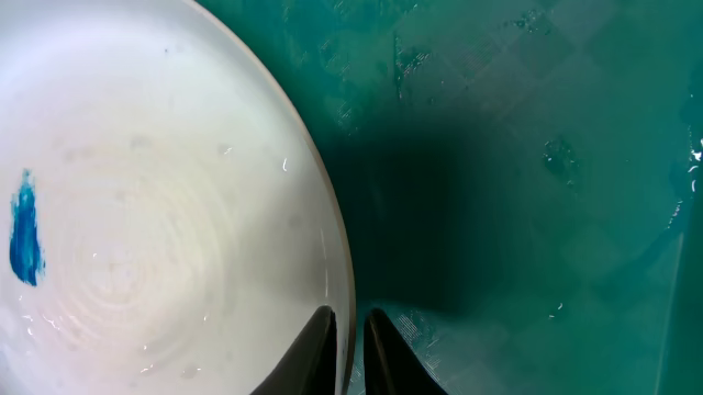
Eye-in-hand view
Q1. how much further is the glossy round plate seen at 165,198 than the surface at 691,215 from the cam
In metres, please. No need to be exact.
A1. 0.03 m.

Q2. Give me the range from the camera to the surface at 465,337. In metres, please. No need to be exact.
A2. 0.11 m.

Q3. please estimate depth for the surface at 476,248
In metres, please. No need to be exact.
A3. 0.10 m.

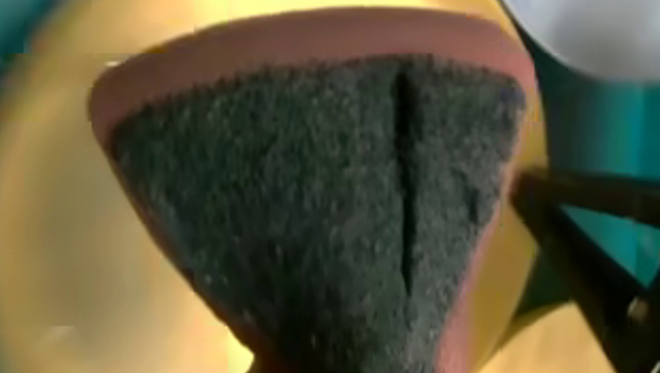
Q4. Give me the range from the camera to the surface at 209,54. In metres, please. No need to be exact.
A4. 0.09 m.

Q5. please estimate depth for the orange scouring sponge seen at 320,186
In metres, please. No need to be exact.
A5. 0.09 m.

